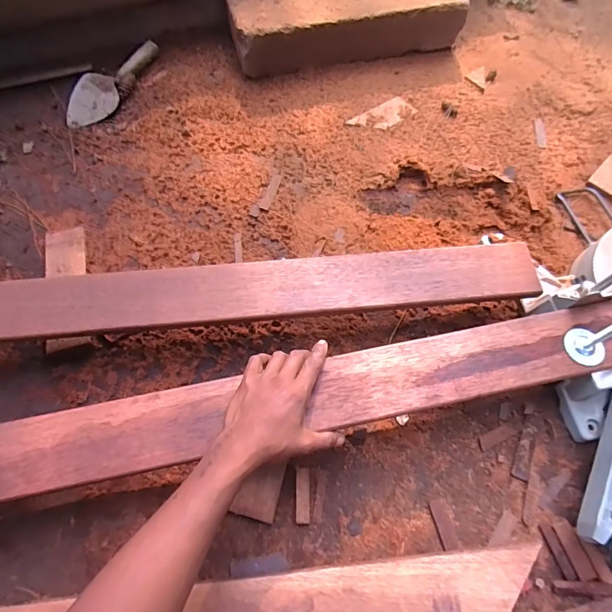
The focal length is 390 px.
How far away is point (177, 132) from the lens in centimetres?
76.4

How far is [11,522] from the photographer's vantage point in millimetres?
509

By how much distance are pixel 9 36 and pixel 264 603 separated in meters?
1.065

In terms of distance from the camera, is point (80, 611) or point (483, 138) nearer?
point (80, 611)

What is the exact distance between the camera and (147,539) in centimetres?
34.2

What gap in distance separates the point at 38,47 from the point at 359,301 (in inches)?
33.97

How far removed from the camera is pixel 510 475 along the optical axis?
1.739 feet

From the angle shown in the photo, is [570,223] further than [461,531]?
Yes

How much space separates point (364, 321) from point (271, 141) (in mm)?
412

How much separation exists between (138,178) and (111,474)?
524 millimetres

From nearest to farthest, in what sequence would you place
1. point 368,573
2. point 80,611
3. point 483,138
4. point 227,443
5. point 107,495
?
point 80,611
point 227,443
point 368,573
point 107,495
point 483,138

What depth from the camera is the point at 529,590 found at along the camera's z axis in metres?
0.477

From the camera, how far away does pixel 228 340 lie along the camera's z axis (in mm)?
603

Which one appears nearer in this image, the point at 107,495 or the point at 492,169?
the point at 107,495

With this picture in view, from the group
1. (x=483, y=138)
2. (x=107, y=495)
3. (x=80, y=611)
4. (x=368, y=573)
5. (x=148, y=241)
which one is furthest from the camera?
(x=483, y=138)

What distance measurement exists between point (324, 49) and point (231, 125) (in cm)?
26.1

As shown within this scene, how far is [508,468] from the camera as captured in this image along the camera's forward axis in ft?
1.750

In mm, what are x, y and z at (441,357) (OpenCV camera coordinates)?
(174, 66, 494)

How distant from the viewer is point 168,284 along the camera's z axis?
54.9 centimetres

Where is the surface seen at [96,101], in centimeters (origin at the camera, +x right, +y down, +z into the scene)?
(-41.0, -39.9, 75.9)

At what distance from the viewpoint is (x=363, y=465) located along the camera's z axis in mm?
534

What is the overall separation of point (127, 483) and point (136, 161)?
1.853 feet

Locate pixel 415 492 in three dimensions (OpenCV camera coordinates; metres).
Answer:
(0.149, 0.252, 0.518)
